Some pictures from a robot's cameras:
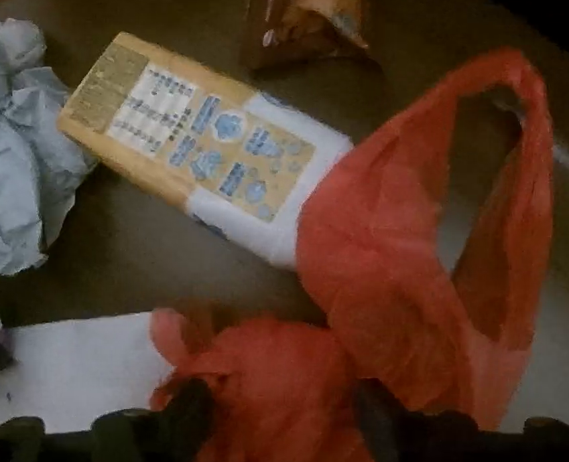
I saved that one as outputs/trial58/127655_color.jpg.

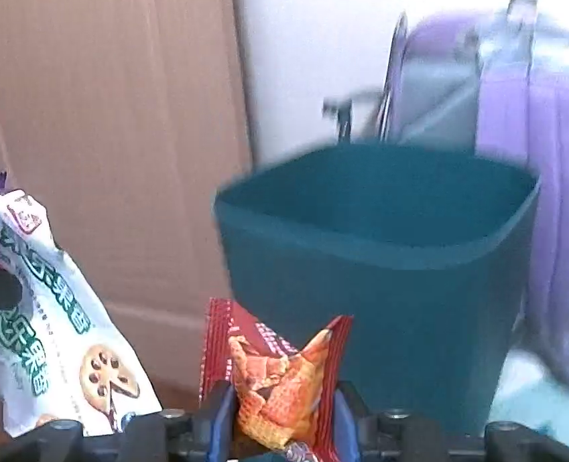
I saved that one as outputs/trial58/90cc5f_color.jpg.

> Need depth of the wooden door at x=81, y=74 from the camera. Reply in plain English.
Looks like 88.0 cm.
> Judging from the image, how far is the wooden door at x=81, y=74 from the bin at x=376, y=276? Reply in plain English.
That's roughly 81.8 cm.
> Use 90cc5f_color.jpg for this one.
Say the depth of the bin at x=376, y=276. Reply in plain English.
Estimated at 27.9 cm.
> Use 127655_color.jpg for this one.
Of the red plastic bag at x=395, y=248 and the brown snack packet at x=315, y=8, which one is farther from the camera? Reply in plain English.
My answer is the brown snack packet.
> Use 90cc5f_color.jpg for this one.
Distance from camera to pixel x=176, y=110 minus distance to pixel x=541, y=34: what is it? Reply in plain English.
Something like 42.5 cm.
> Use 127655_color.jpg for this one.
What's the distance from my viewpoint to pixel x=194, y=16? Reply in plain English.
Looks like 22.2 cm.
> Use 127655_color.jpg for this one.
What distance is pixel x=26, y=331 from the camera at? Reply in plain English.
I'd estimate 21.8 cm.
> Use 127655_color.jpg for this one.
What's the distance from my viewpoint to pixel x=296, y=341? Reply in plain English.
Roughly 14.0 cm from the viewpoint.
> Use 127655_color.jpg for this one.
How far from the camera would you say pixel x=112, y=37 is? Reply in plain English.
That's 22.9 cm.
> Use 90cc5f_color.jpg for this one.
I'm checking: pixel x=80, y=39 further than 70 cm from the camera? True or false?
true
